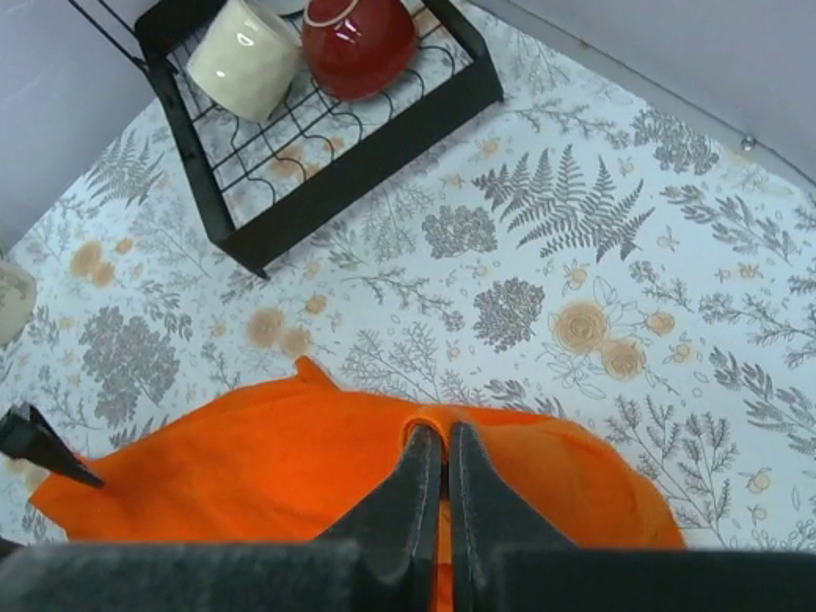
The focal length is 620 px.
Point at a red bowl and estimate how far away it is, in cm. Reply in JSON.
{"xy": [361, 41], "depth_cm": 55.5}
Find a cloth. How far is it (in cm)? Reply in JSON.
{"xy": [267, 465], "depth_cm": 47.8}
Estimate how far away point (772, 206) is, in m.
0.445
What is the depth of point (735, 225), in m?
0.450
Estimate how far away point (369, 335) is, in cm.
52.6
